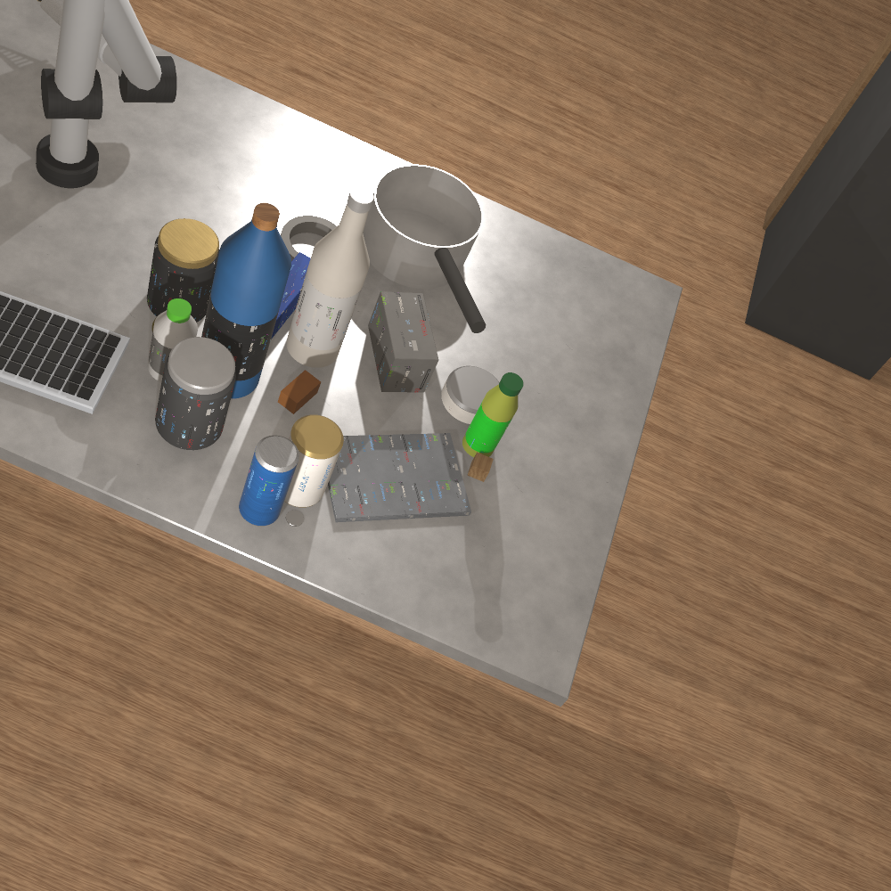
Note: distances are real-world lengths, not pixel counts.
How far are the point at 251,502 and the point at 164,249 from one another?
0.358m

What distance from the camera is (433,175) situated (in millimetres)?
1922

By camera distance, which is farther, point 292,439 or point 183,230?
point 183,230

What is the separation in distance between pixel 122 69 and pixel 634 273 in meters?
0.858

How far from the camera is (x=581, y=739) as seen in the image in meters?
2.266

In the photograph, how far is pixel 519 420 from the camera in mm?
1801

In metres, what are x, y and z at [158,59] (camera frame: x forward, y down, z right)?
(1.817, -0.563, -0.419)

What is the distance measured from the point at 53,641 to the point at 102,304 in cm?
67.2

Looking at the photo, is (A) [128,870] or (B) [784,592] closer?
(A) [128,870]

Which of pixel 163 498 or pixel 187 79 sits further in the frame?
pixel 187 79

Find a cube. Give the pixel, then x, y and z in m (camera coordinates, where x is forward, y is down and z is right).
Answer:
(480, 467), at (1.700, 0.030, 0.048)

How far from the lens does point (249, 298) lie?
4.959 ft

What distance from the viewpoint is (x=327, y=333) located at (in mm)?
1688

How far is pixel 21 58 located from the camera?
192.5 cm

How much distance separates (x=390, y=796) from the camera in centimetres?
210.2

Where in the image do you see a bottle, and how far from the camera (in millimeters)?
(331, 287), 1614 millimeters

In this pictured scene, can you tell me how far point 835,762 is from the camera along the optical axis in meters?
2.395

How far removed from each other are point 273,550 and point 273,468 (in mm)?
139

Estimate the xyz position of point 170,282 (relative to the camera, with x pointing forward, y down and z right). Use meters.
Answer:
(1.646, -0.216, -0.363)
